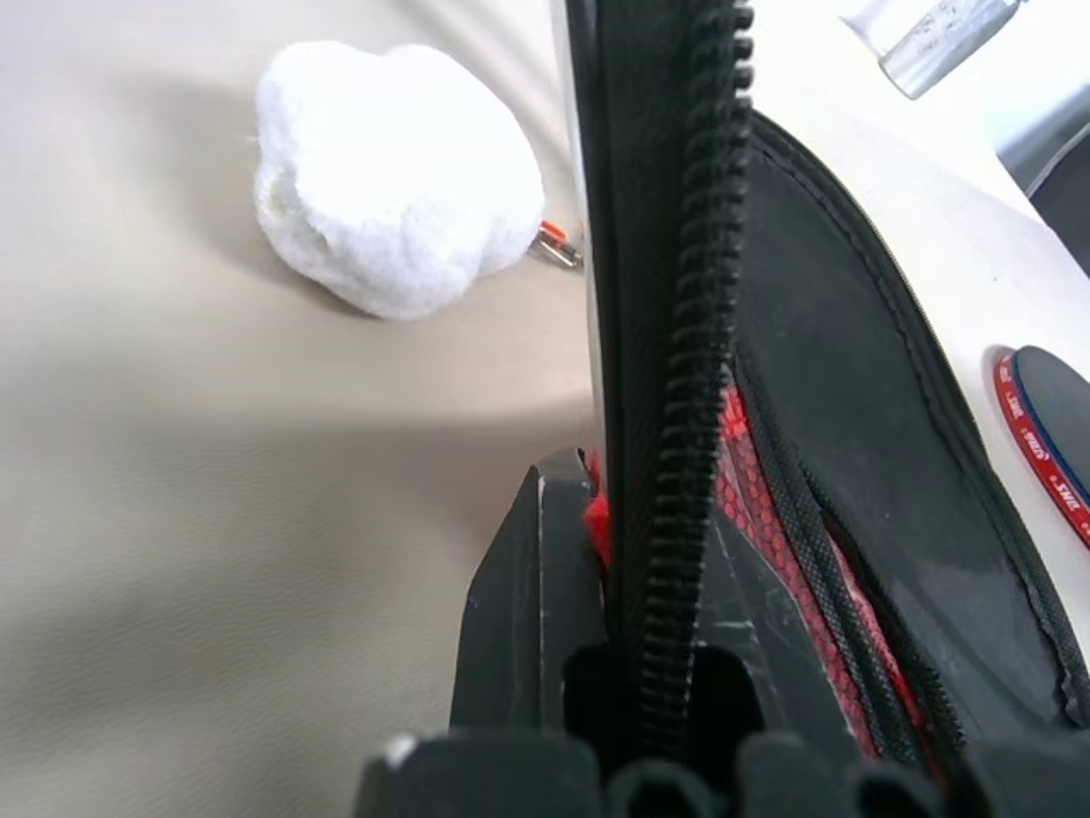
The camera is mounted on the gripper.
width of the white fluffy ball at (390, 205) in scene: 6.6 cm
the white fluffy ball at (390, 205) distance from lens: 14.1 cm
